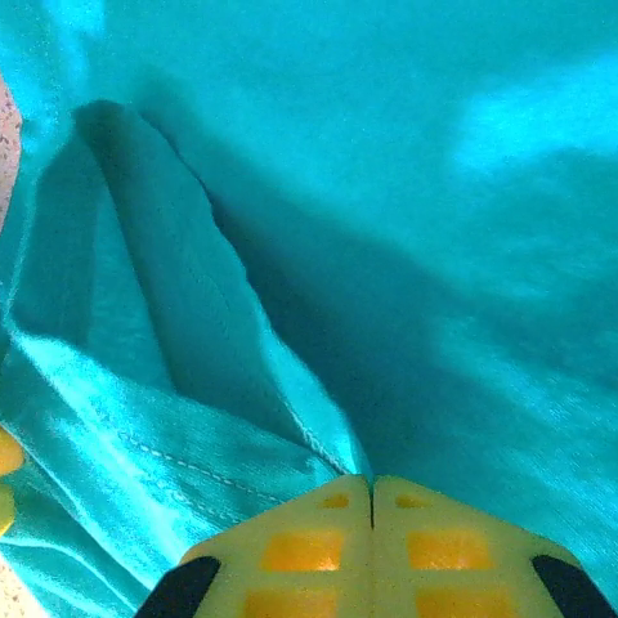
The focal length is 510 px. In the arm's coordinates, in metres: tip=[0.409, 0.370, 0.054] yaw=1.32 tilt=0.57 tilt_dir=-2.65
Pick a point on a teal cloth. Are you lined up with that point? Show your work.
Teal cloth: pixel (451, 245)
Spot straight below the gripper: (430, 445)
Error right in the image ≈ 0.006 m
Error up in the image ≈ 0.050 m
Image right, in the arm's axes = (cos(yaw), sin(yaw)) = (cos(1.32), sin(1.32)) = (0.248, 0.969)
Image up, in the arm's axes = (-sin(yaw), cos(yaw)) = (-0.969, 0.248)
Move = error right · image right + error up · image up = 0.006 · (0.248, 0.969) + 0.050 · (-0.969, 0.248) = (-0.047, 0.018) m
New position = tip + move = (0.409, 0.370) + (-0.047, 0.018) = (0.362, 0.388) m
Distance to move = √((-0.047)² + 0.018²) = 0.050 m
Lined up (within 0.02 m)? 0.050 ≥ 0.02, so no
